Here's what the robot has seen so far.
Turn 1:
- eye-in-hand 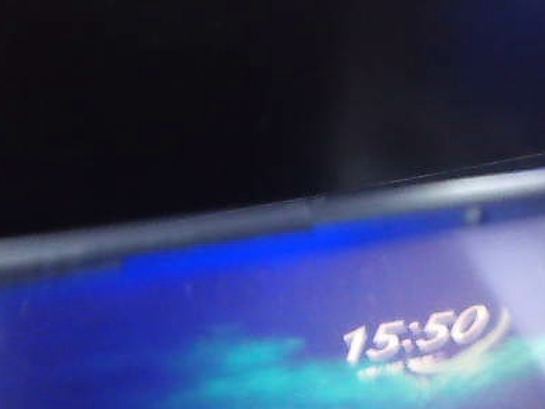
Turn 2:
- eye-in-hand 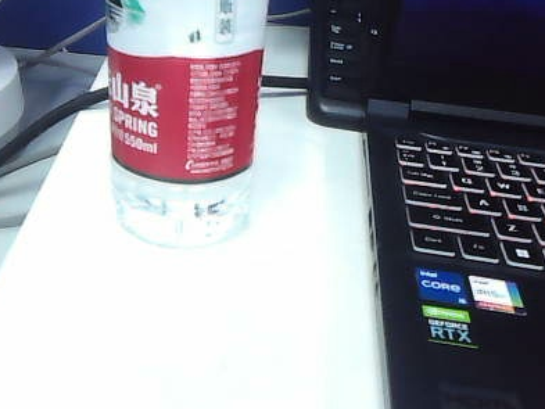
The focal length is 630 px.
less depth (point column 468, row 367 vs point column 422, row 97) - Point column 468, row 367
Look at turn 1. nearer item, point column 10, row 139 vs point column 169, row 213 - Point column 10, row 139
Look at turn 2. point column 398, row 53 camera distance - 363mm
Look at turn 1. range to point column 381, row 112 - 368mm
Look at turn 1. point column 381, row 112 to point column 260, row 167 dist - 80mm
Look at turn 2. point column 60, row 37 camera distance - 567mm
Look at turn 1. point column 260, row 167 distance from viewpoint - 353mm
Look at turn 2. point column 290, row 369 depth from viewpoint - 222mm
